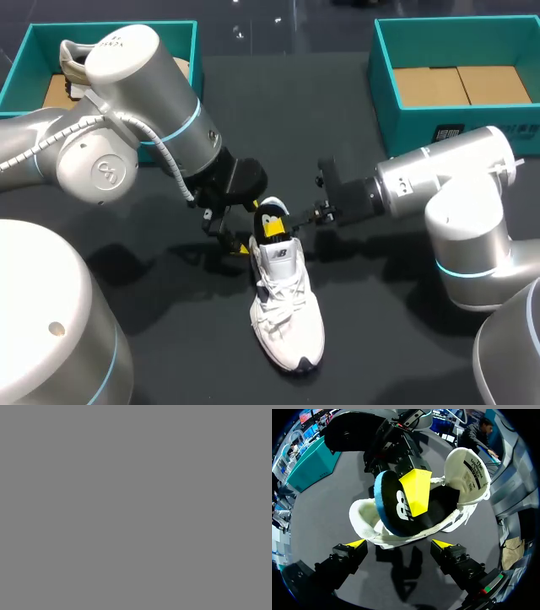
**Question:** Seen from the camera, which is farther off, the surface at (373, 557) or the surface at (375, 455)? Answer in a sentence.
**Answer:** Of the surface at (373, 557) and the surface at (375, 455), the more remote from the camera is the surface at (373, 557).

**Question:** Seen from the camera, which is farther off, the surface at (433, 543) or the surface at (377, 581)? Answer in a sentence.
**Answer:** Of the surface at (433, 543) and the surface at (377, 581), the more remote from the camera is the surface at (377, 581).

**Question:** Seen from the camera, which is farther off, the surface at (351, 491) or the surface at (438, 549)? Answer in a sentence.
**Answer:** Of the surface at (351, 491) and the surface at (438, 549), the more remote from the camera is the surface at (351, 491).

